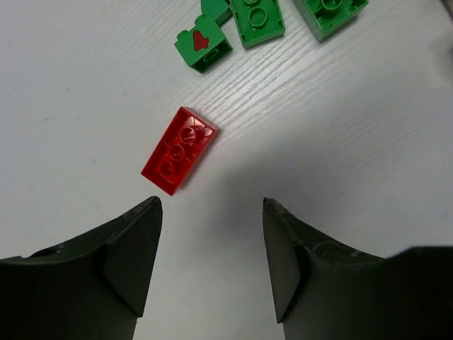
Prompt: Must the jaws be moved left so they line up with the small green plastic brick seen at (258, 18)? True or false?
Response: false

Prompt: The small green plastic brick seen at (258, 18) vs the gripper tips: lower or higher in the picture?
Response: higher

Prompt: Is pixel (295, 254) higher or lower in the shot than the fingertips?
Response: lower

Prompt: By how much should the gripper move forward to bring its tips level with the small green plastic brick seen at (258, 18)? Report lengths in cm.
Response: 13.1

